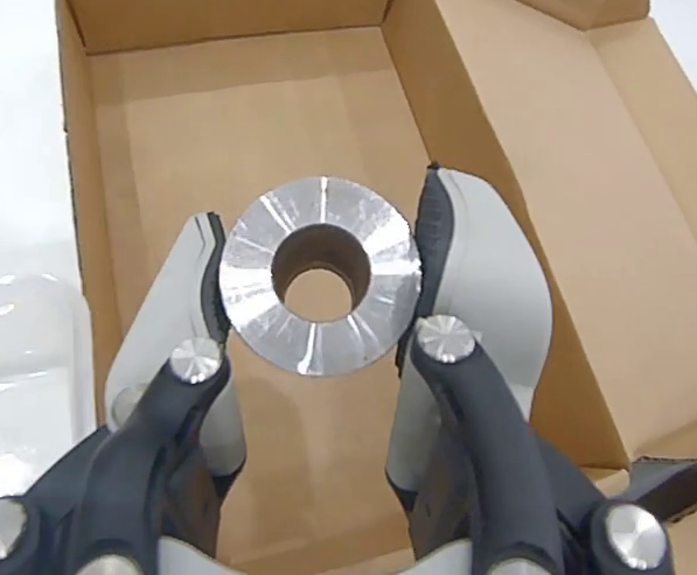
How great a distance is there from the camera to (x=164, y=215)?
31.4cm

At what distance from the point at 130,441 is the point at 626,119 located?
0.445 m

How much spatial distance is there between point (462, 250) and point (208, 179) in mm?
253

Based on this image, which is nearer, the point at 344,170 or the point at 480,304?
the point at 480,304

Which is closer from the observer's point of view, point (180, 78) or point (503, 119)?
point (503, 119)

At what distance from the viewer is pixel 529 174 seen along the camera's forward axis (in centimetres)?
29.2

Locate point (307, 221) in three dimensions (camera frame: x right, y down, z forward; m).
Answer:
(-0.009, -0.013, 0.114)

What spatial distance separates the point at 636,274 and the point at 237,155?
0.243 m

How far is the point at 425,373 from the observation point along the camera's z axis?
0.090 meters

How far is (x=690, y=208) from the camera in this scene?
407 mm

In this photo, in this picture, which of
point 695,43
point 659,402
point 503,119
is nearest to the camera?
point 659,402

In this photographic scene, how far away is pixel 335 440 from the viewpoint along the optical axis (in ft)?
0.970

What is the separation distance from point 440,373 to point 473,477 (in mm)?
16

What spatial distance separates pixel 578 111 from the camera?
1.199ft

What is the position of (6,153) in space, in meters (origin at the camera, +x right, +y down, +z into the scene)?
(-0.202, -0.077, 0.314)

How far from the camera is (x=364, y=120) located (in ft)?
1.168

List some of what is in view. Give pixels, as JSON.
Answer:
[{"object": "shiny metal ring", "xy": [249, 289]}]

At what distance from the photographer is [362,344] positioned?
11.1 cm
